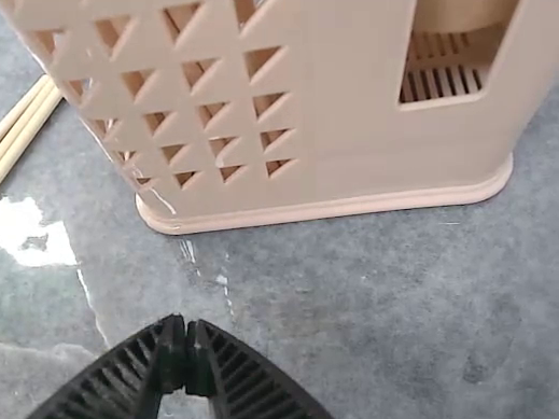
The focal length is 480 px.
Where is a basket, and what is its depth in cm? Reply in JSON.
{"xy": [301, 123], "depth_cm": 14.0}
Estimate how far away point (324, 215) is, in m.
0.19
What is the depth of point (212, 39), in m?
0.11
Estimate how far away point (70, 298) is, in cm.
19.7
